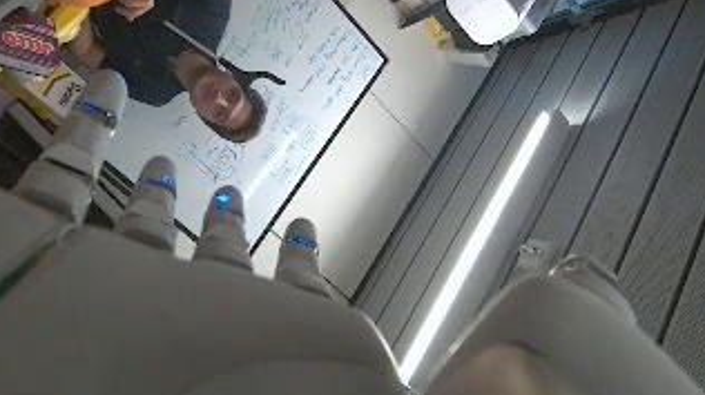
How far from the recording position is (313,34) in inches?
81.30

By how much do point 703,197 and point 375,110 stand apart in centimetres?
142.0

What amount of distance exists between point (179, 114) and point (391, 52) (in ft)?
3.81

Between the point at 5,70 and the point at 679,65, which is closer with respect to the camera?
the point at 5,70

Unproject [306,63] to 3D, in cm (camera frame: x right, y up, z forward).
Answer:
(-20.1, 53.7, 207.2)

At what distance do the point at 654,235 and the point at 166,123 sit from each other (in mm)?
1718

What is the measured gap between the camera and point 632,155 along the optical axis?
5.944ft

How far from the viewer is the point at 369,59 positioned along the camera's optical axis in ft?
7.15

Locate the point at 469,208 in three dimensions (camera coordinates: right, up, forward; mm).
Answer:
(528, -37, 2297)

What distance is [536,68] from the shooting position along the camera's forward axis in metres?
2.52

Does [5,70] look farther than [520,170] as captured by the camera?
No

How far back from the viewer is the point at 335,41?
2.11 metres

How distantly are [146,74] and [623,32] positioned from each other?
2012 mm

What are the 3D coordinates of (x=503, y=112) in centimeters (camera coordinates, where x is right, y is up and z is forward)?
(75.4, 40.5, 250.4)

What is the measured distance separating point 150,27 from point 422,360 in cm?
140.2

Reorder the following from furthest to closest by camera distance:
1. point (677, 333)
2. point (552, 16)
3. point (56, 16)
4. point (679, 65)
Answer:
point (552, 16) → point (679, 65) → point (677, 333) → point (56, 16)

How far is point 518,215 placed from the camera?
79.87 inches

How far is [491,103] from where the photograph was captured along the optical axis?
261.4cm

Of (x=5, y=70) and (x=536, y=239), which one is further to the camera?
(x=536, y=239)

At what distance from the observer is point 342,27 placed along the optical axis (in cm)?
211.2

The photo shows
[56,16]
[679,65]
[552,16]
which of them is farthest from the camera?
[552,16]

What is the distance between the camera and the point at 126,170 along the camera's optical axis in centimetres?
181.8

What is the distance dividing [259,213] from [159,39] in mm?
842
